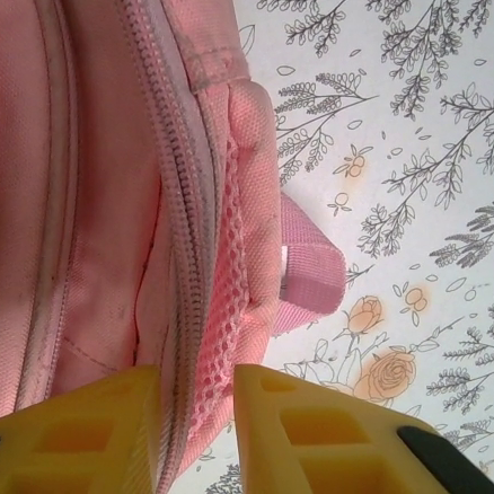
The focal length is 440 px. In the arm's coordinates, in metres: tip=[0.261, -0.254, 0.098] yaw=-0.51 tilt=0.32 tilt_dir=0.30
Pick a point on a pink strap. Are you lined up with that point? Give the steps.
Pink strap: pixel (310, 280)
Where the gripper would land: (198, 384)
Gap right in the picture: about 0.063 m
Gap up in the picture: about -0.007 m (measured parallel to the ground, though from here the point appears above the landing spot)
Picture right, in the arm's axes = (cos(yaw), sin(yaw)) = (cos(-0.51), sin(-0.51)) = (0.873, -0.488)
Picture up, in the arm's axes = (-sin(yaw), cos(yaw)) = (0.488, 0.873)
Move = gap right * picture right + gap up * picture up = 0.063 * (0.873, -0.488) + (-0.007) * (0.488, 0.873) = (0.052, -0.037) m
Goal = tip + move = (0.261, -0.254) + (0.052, -0.037) = (0.313, -0.291) m
Length of the move = sqrt(0.052^2 + (-0.037)^2) = 0.064 m
Lined up (within 0.02 m)? 0.064 >= 0.02, so no
